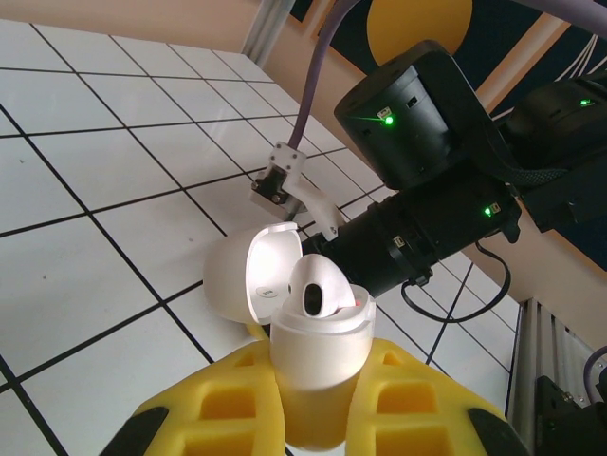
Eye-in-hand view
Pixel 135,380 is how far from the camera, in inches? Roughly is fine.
9 inches, roughly.

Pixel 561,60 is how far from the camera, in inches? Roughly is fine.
22 inches, roughly.

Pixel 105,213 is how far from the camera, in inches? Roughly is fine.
12 inches, roughly.

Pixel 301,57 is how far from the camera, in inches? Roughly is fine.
30 inches, roughly.

